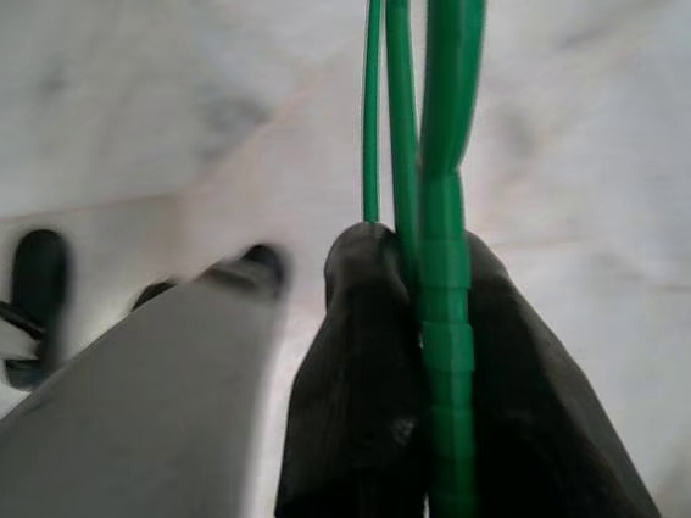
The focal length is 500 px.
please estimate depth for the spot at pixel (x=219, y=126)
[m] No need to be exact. approx. 0.59 m
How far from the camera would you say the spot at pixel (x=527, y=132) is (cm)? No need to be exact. approx. 61 cm
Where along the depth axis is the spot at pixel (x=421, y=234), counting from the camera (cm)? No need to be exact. approx. 6 cm
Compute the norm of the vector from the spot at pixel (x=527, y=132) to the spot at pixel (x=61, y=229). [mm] approx. 589 mm
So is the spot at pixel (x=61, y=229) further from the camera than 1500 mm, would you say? no
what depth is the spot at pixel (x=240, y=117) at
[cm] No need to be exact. approx. 59 cm
